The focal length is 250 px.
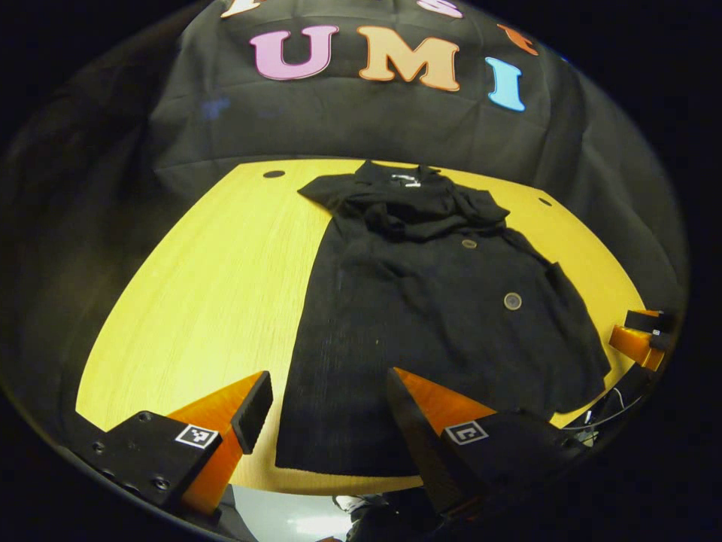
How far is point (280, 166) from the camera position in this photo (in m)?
0.543

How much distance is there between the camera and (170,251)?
26.2 centimetres

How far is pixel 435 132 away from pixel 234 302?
815 mm

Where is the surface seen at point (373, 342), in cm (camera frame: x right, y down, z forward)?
(1.2, 6.9, 19.5)

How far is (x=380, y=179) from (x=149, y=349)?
0.512 metres

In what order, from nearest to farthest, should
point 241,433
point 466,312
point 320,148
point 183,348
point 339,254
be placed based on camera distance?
point 241,433 → point 183,348 → point 466,312 → point 339,254 → point 320,148

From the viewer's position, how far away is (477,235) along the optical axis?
1.076 feet

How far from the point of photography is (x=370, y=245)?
0.280 metres

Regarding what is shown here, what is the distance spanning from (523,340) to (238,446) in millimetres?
260

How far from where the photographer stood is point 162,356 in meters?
0.152

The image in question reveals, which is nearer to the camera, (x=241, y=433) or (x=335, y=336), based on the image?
(x=241, y=433)

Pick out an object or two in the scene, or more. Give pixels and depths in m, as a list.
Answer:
- garment (432,316): 0.216 m
- yellow wooden table (207,301): 0.212 m

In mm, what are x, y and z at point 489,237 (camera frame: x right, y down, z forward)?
(204, -59, 332)

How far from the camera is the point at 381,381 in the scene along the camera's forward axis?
0.549ft

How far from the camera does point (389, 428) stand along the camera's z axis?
0.444 feet

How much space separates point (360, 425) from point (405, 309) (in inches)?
4.97

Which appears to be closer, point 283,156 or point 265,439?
point 265,439

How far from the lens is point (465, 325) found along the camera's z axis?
0.210 metres
